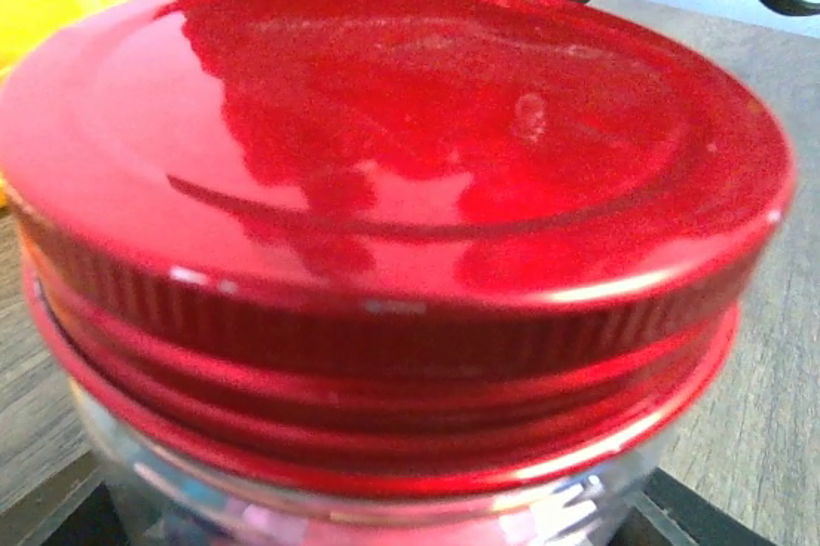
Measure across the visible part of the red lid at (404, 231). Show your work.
Actual span ≈ 6.3 cm
Opposite edges: (23, 231), (771, 231)
Apparent span = 771 − 23 = 748 px
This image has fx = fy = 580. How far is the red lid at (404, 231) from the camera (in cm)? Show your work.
Depth = focal length × actual span ÷ apparent span = 580 × 6.3 ÷ 748 = 4.9 cm
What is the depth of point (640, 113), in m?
0.061
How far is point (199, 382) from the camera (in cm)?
4.5
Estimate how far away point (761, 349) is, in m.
0.203
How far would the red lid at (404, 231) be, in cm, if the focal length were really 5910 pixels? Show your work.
Depth = focal length × actual span ÷ apparent span = 5910 × 6.3 ÷ 748 = 49.8 cm
